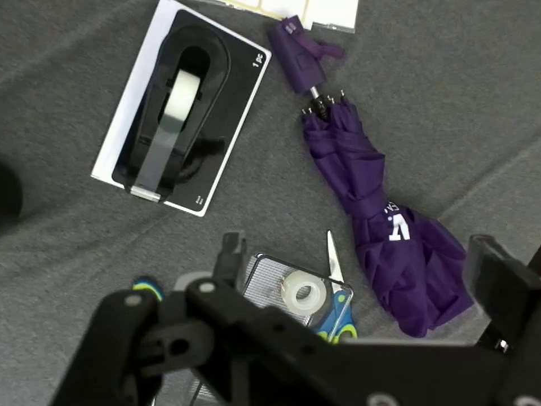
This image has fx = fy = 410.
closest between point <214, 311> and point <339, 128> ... Point <214, 311>
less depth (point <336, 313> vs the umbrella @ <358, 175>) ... The umbrella @ <358, 175>
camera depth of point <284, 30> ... 42.8 cm
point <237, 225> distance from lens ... 49.4 cm
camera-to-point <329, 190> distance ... 51.5 cm
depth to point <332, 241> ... 53.1 cm
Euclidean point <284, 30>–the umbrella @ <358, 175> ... 17.2 cm
